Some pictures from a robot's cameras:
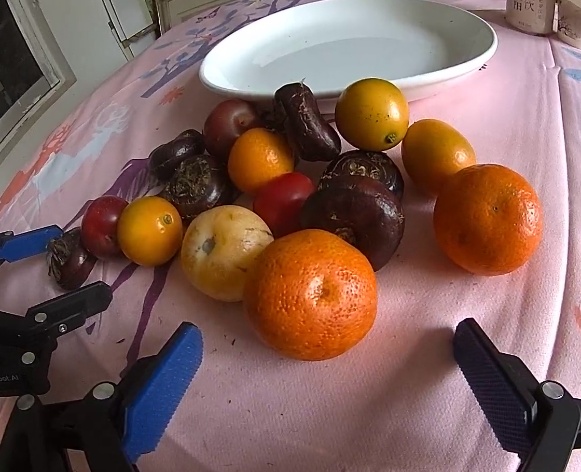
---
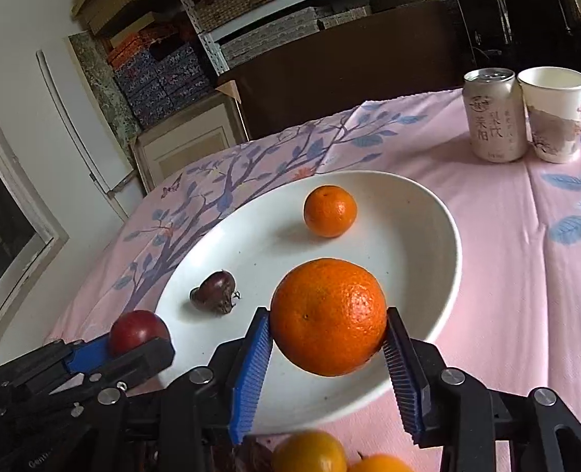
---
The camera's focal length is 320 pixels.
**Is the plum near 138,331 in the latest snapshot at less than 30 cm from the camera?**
yep

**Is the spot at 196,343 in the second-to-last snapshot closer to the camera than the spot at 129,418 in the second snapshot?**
nope

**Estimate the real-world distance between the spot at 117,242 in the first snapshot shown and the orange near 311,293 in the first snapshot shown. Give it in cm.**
13.1 cm

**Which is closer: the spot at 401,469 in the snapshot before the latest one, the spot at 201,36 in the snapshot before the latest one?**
the spot at 401,469 in the snapshot before the latest one

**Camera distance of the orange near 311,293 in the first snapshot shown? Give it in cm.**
9.6 cm

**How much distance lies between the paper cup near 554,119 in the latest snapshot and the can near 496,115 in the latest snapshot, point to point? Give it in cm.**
6.0 cm

